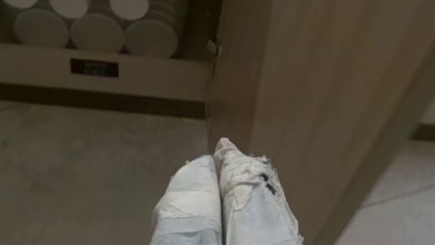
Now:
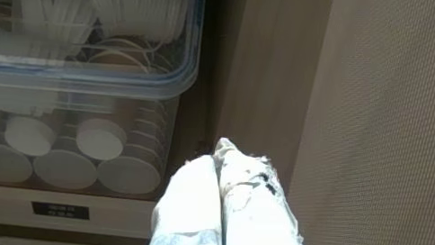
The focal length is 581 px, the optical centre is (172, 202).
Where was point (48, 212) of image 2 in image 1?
[84, 70]
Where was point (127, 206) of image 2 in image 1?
[152, 62]
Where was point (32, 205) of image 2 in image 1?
[70, 63]
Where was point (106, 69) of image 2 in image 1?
out of view
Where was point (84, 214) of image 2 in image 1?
[114, 72]
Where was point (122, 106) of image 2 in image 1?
out of view
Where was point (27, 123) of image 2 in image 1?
out of view
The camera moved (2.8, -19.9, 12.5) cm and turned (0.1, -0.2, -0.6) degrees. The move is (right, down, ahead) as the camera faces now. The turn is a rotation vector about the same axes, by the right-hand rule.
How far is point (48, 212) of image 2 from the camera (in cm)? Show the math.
Match in image 1: (84, 70)
Lens distortion: small
Without the rotation = (84, 70) rotated by (-0.1, 0.2, 0.6) degrees = (87, 70)
Disparity in y = 70 - 212 = -142 px
Pixels from centre = 70 - 202 = -132 px
Depth = (focal length * move down - pixels from centre * move ahead) / disparity = (581 * (-19.9) - (-132) * 12.5) / (-142) = (-11561.9 - (-1650)) / (-142) = -9911.9 / (-142) = 69.8 cm
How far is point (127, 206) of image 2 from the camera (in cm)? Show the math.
Match in image 1: (152, 62)
Lens distortion: small
Without the rotation = (152, 62) rotated by (-0.1, 0.2, 0.6) degrees = (155, 63)
Disparity in y = 63 - 206 = -143 px
Pixels from centre = 63 - 202 = -139 px
Depth = (focal length * move down - pixels from centre * move ahead) / disparity = (581 * (-19.9) - (-139) * 12.5) / (-143) = (-11561.9 - (-1737.5)) / (-143) = -9824.4 / (-143) = 68.7 cm
